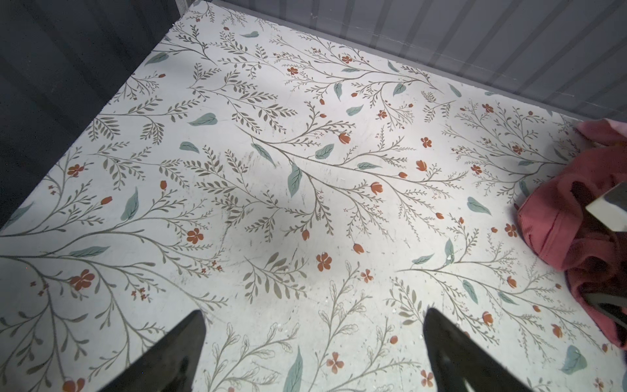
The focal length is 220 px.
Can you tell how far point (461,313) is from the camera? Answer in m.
Estimated at 0.220 metres.
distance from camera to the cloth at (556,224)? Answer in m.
Estimated at 0.252 metres.
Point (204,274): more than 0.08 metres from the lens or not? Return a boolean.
true
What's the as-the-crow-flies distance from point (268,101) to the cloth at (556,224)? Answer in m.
About 0.372 metres.
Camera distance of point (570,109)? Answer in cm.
Estimated at 41.1 centimetres.
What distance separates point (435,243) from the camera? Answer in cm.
I'd say 24.7 centimetres.
